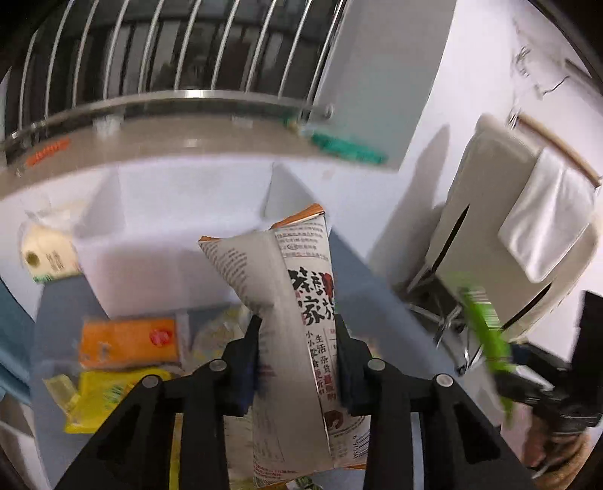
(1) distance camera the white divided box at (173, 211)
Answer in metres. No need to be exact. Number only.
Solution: 0.36
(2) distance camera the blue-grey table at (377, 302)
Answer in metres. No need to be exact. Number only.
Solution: 0.36
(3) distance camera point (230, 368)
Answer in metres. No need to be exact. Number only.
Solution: 0.08
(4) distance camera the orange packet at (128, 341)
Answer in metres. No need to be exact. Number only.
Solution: 0.19
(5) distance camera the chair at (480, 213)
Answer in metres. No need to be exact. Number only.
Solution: 0.50
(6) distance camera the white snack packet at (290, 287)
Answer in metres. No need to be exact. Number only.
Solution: 0.10
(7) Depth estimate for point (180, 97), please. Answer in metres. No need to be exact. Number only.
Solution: 0.54
